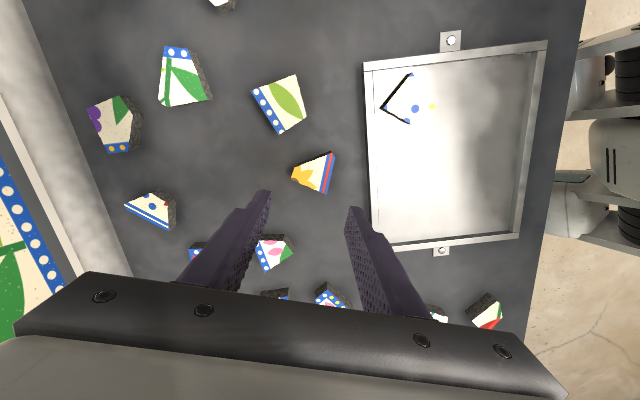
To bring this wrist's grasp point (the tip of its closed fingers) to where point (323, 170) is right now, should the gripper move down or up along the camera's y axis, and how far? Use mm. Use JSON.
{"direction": "up", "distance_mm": 45}

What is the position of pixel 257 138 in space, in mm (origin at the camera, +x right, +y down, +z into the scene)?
(-77, -76, 321)

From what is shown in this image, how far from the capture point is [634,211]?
1.469 feet

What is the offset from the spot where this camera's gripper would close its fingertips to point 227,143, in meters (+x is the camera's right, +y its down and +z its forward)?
(-0.105, -0.080, 0.114)

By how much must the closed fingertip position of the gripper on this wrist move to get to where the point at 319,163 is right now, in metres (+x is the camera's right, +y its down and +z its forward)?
(0.008, -0.053, 0.102)

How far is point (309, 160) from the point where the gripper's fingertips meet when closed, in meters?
0.123

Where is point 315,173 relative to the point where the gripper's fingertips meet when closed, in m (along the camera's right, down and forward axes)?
(0.004, -0.042, 0.106)

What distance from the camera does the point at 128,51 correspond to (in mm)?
287

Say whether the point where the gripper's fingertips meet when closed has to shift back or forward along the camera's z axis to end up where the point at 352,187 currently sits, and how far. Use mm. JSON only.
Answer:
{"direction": "forward", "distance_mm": 136}

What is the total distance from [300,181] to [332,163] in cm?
4.4

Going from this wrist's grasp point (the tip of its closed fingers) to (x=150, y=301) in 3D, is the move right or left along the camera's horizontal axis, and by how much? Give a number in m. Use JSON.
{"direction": "left", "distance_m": 0.034}

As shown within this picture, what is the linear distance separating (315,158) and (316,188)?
37 millimetres

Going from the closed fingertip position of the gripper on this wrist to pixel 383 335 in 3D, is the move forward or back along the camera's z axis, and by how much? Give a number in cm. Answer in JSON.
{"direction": "back", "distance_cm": 13.8}

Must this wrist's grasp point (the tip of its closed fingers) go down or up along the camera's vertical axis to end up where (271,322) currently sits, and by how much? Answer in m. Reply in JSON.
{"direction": "down", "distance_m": 0.022}

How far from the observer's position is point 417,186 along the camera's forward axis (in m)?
0.340

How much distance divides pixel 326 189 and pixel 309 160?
41mm

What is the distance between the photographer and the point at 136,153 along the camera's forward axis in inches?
12.71

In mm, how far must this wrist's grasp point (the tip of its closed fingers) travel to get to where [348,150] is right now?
147

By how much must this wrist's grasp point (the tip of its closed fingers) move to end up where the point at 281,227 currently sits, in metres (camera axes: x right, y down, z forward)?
(-0.044, 0.028, 0.152)

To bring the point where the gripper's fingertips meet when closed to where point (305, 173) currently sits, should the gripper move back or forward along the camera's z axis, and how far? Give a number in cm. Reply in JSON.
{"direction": "forward", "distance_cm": 10.6}
